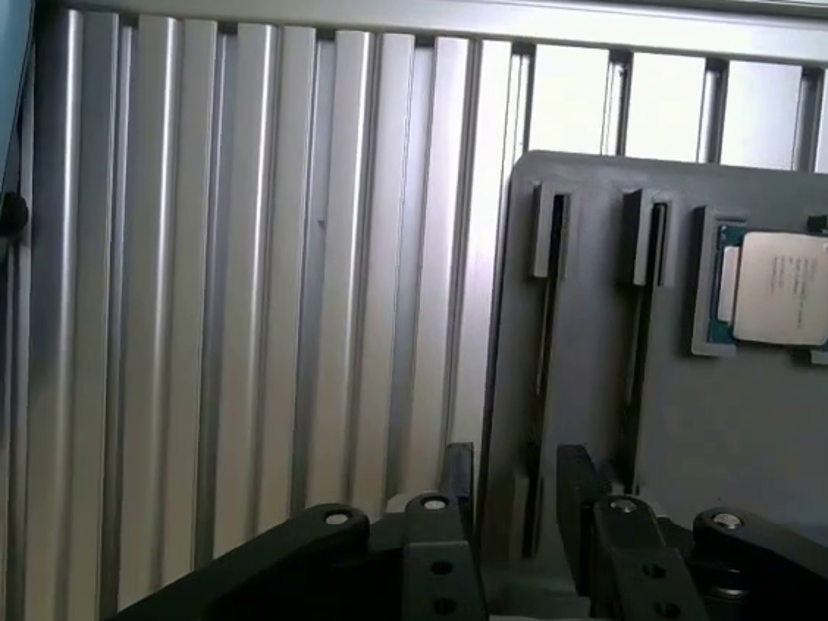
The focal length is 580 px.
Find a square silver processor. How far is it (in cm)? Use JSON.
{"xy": [787, 270], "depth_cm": 21.8}
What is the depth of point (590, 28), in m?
0.235
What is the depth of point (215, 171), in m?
0.239
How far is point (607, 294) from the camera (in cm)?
23.2
